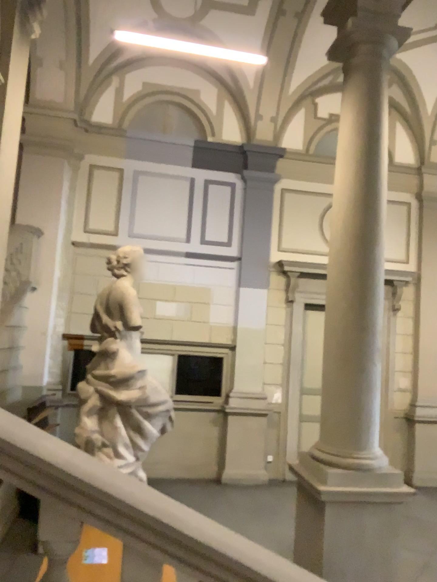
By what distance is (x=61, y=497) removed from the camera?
150 centimetres

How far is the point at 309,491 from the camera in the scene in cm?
442

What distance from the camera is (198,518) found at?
161cm

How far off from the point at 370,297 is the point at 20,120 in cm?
359

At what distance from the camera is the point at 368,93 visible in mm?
4594

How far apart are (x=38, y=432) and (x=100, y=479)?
28 centimetres

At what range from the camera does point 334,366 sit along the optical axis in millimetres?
4438

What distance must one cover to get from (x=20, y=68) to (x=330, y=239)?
10.4 ft

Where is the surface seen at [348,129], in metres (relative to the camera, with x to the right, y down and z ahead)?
(1.26, -1.56, 4.68)

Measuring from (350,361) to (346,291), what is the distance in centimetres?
65

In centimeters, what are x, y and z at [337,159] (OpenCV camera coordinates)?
(116, -129, 475)

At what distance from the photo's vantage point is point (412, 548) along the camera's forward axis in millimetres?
4168

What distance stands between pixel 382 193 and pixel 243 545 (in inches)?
147

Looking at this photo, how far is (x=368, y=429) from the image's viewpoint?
436 centimetres

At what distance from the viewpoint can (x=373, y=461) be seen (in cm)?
429

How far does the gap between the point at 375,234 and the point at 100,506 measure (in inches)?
144

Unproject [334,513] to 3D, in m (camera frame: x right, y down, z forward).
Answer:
(1.00, 1.95, 4.15)

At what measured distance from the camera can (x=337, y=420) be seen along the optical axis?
14.4ft
